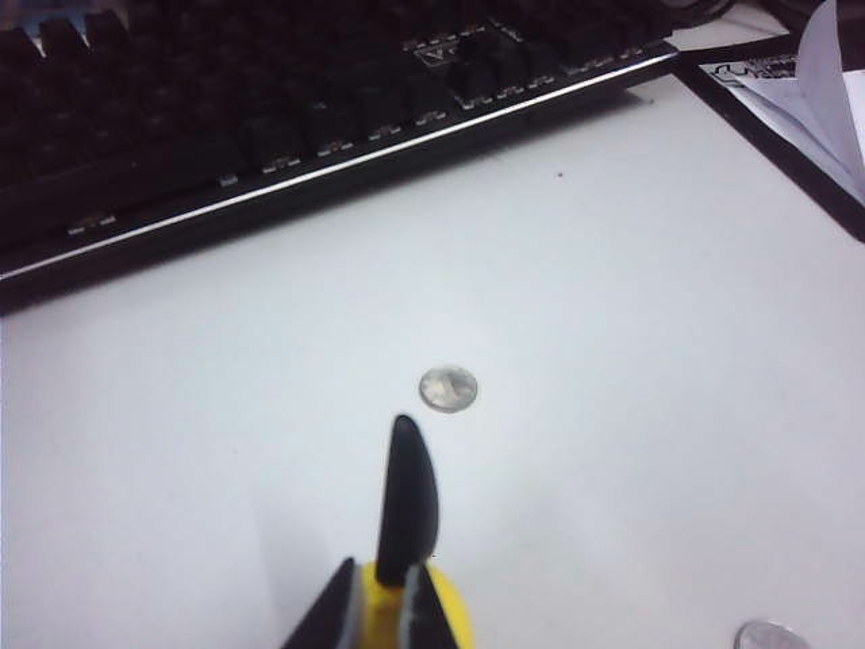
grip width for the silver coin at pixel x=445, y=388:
19 mm
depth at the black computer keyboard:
229 mm
